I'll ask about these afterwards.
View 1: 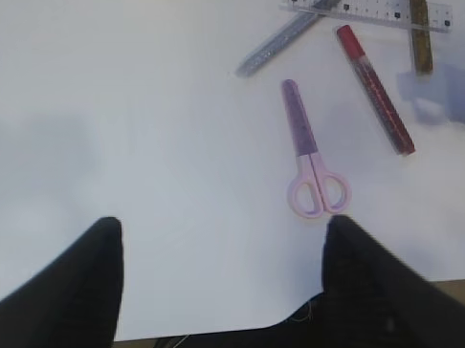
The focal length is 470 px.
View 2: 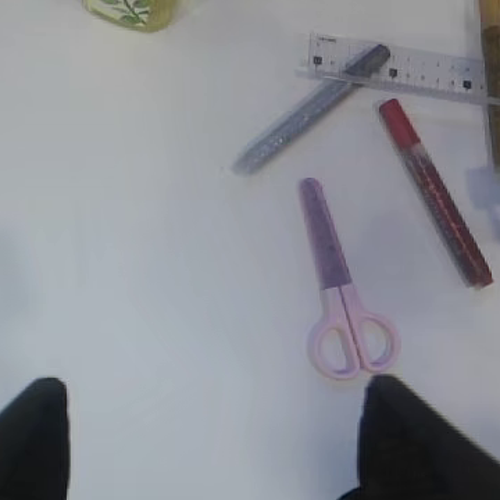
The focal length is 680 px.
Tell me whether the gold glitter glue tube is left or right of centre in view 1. right
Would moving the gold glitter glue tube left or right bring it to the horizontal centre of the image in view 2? left
